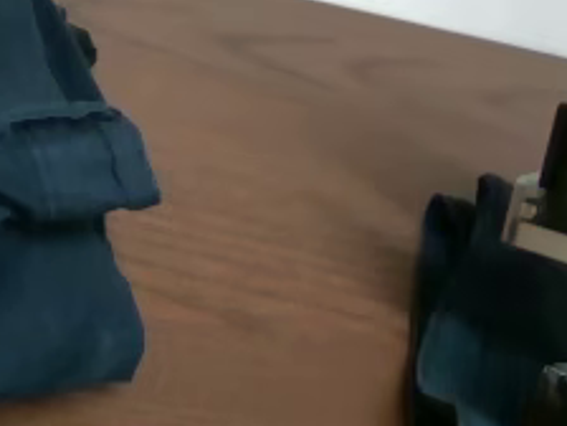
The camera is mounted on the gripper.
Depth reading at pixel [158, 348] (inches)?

Roughly 12 inches.

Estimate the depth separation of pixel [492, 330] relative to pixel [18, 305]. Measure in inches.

Roughly 5 inches.

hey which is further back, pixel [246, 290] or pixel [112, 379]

Pixel [246, 290].

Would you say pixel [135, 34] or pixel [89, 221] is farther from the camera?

Pixel [135, 34].

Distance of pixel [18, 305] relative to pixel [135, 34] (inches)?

Roughly 11 inches.

